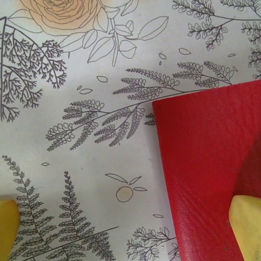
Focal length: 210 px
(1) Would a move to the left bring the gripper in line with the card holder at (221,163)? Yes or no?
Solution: No
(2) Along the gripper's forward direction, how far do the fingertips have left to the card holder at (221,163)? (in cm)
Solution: Roughly 1.4 cm
